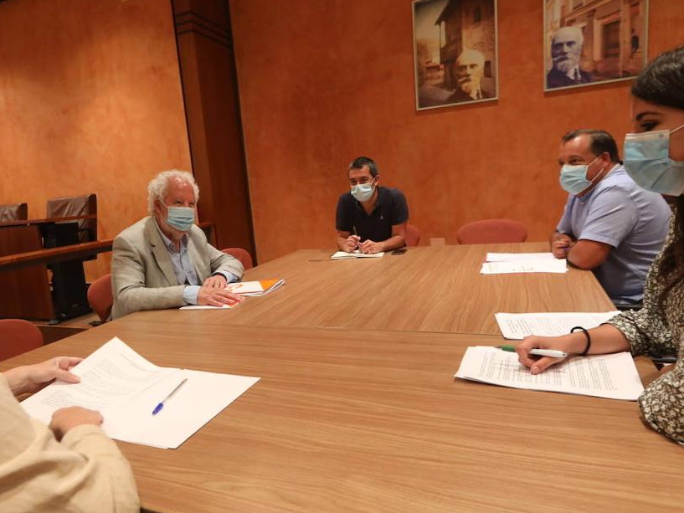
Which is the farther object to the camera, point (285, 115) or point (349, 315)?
point (285, 115)

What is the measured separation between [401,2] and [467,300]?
3318 millimetres

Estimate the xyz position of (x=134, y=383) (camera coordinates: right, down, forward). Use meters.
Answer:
(-0.50, 0.30, 1.05)

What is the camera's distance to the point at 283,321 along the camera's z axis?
1.49 m

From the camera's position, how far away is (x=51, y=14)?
441 cm

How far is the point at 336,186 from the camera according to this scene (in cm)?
441

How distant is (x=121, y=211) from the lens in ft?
15.3

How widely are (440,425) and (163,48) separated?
4.33 metres

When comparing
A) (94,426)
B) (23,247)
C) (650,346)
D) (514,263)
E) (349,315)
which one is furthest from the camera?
(23,247)

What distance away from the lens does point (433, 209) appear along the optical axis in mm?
4195

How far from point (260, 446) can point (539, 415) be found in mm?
499

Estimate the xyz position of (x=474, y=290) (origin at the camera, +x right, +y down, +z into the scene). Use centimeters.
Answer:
(49, 12, 172)

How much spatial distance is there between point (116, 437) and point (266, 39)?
170 inches

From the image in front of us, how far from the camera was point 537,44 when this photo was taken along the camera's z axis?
3645mm

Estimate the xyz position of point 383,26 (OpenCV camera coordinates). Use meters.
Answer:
(0.37, -2.09, 3.99)

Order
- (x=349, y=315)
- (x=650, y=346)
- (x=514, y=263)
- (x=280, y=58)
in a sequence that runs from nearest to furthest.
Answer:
(x=650, y=346), (x=349, y=315), (x=514, y=263), (x=280, y=58)

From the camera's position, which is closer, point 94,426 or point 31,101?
point 94,426

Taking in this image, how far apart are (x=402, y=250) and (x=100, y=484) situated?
2.28 m

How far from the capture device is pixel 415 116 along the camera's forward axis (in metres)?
4.06

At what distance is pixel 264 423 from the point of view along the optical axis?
2.81 feet

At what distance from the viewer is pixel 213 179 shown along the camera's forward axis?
4178mm

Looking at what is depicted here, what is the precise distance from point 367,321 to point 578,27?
3357 mm

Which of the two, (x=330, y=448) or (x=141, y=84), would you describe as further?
(x=141, y=84)
